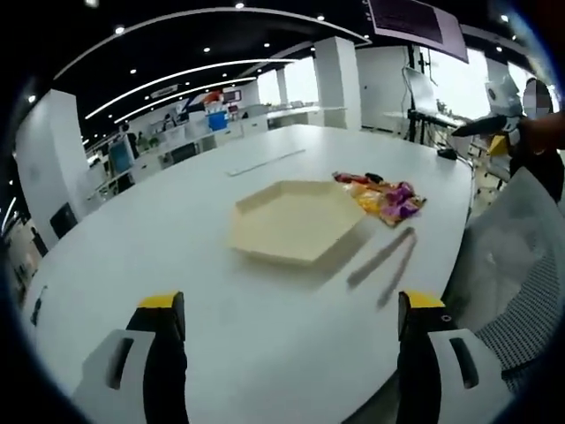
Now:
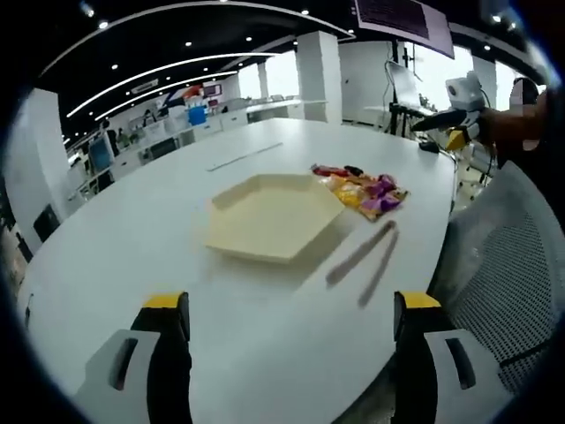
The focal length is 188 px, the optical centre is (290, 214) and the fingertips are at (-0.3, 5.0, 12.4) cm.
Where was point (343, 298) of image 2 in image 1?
[361, 301]
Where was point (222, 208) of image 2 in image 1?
[245, 213]
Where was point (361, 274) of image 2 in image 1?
[379, 278]
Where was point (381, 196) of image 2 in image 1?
[401, 203]
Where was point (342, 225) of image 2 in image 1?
[363, 231]
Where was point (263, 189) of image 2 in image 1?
[285, 195]
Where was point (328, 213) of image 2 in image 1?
[349, 219]
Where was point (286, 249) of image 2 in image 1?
[308, 252]
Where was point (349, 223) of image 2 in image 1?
[369, 228]
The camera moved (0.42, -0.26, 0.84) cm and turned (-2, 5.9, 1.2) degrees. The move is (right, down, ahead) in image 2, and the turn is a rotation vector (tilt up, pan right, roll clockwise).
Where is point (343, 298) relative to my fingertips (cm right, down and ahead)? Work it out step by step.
In image 1: (361, 301)
Lens distortion: too large to triangulate
Estimated depth: about 18.3 cm
Right of the camera: about 5.8 cm
Down from the camera: about 9.0 cm
From the fingertips = (right, down, depth) - fingertips = (5.8, 9.0, 18.3) - (-0.3, 5.0, 12.4) = (6.1, 4.0, 5.9) cm
Is that point where the fingertips would close? no
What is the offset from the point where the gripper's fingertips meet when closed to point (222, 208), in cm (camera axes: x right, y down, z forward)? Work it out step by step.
In image 1: (245, 213)
Lens distortion: small
Without the rotation = (245, 213) rotated by (2, -5.9, -1.2) degrees = (224, 207)
Disparity in x = 224 - 222 = 2 px, too small to triangulate
Estimated depth: about 32.1 cm
Right of the camera: about -12.0 cm
Down from the camera: about -1.1 cm
From the fingertips = (right, down, depth) - fingertips = (-12.0, -1.1, 32.1) - (-0.3, 5.0, 12.4) = (-11.7, -6.1, 19.7) cm
Is that point where the fingertips would close? no
